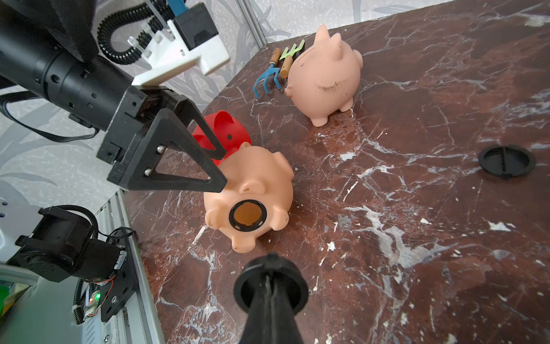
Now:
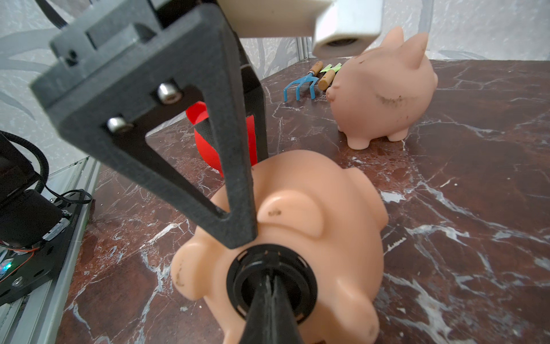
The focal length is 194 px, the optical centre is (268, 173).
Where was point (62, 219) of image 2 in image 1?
[121, 252]
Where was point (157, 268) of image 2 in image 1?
[206, 257]
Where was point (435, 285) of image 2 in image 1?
[375, 203]
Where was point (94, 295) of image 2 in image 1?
[171, 288]
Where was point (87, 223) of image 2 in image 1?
[139, 249]
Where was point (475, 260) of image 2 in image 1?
[396, 181]
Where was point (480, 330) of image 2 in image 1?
[398, 219]
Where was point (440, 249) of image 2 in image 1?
[377, 181]
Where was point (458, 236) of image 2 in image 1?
[387, 169]
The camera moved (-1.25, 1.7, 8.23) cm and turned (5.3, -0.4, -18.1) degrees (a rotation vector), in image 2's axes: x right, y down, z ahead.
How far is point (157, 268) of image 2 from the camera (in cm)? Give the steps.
Match in image 1: (206, 257)
Lens distortion: small, but non-square pixels can throw off triangulation
Estimated depth ≈ 21.1 cm
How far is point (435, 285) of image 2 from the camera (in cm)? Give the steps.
Match in image 1: (375, 203)
Lens distortion: small, but non-square pixels can throw off triangulation
Estimated depth ≈ 13.8 cm
